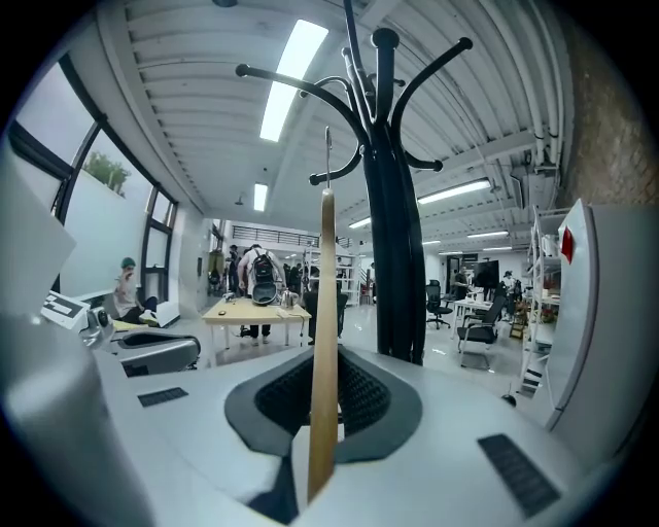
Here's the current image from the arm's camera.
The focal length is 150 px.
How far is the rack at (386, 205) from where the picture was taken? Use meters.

0.141 meters

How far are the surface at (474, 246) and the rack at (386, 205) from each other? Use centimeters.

617.3 centimeters

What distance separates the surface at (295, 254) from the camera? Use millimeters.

4523 millimeters

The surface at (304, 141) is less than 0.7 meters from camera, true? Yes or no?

No

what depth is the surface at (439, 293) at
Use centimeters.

333.0 centimeters

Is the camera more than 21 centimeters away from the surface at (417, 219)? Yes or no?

No

